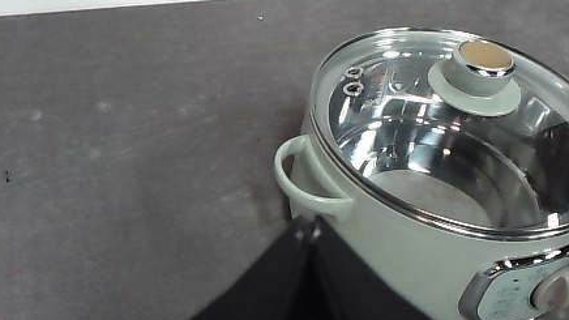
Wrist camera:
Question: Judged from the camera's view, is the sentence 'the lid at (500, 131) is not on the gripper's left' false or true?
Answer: True.

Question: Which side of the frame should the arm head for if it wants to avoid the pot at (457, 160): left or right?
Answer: Left.

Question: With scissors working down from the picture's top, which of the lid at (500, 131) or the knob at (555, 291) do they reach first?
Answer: The lid.

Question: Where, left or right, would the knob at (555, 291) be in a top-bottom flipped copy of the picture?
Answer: Right.

